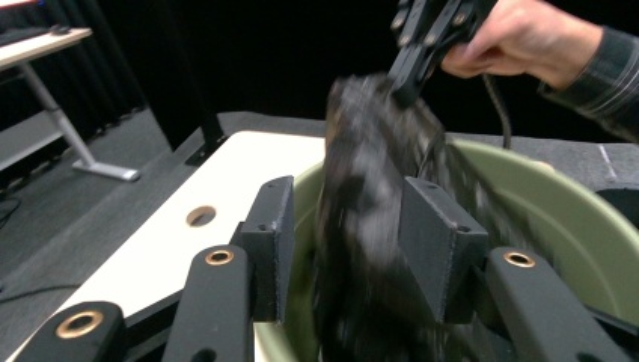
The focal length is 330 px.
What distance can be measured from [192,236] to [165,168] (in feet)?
4.920

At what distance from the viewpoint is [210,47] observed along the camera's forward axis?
1.538 meters

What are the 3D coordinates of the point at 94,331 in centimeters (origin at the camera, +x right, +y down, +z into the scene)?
(-3.5, 2.4, 5.1)

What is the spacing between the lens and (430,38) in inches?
9.23

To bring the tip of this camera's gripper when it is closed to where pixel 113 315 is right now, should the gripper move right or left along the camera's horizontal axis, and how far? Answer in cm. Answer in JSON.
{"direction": "left", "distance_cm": 4.4}

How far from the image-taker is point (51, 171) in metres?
1.952

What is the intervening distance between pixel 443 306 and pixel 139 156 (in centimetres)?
219.8

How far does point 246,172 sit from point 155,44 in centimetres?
112.3

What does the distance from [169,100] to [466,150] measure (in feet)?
5.082

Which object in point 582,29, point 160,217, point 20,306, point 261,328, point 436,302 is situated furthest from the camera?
point 20,306

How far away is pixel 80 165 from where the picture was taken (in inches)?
74.85

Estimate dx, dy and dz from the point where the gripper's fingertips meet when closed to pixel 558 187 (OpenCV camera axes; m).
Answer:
(0.149, -0.003, 0.102)

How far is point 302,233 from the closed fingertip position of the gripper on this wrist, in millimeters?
151

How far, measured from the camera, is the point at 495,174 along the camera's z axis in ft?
0.826

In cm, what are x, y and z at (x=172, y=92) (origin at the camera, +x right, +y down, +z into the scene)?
(-68.7, -41.3, 152.1)

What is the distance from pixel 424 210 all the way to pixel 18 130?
2.218 metres

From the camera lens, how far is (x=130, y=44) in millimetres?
1315

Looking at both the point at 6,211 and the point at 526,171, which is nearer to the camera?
the point at 526,171

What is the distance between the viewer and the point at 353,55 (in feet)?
4.339

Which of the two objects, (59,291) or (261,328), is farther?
(59,291)

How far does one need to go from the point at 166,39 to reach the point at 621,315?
5.362 ft

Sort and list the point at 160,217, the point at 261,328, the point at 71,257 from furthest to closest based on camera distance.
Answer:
the point at 71,257 > the point at 160,217 > the point at 261,328

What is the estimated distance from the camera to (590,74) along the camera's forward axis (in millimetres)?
288

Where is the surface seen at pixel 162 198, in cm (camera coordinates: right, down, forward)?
(-78.4, 8.5, 162.1)

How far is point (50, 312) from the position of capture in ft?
3.931

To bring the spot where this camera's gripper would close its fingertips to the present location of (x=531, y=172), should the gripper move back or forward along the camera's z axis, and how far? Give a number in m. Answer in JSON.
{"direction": "forward", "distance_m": 0.116}

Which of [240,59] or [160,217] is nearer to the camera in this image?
[160,217]
